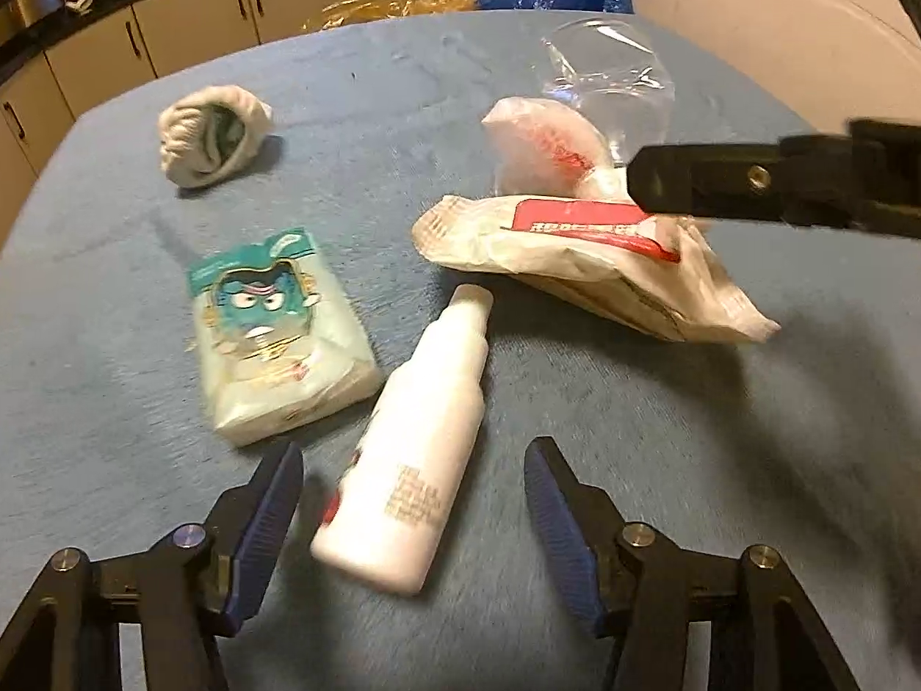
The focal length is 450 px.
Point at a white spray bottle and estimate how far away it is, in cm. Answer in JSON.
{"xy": [386, 514], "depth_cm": 9.8}
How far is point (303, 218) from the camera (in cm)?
20.4
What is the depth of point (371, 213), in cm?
20.2
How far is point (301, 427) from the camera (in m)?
0.141
